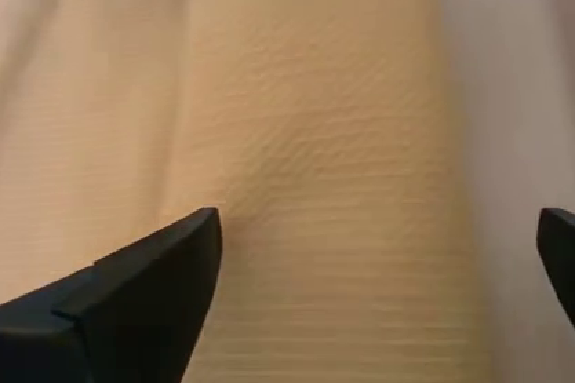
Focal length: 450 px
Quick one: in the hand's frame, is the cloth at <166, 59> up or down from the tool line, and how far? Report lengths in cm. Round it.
Shift 3 cm up.
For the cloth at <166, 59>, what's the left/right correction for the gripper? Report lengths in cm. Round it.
Maybe 8 cm left.
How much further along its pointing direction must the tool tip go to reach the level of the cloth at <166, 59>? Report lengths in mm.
Roughly 85 mm ahead of the tips.
